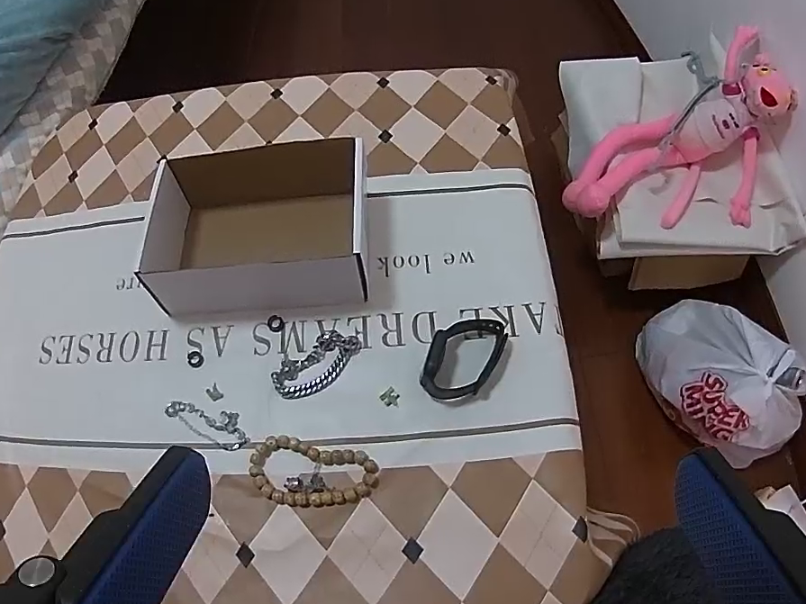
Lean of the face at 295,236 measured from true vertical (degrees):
88°
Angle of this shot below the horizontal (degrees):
62°
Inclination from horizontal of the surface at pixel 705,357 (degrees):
37°
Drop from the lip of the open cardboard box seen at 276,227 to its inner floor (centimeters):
6.9 cm
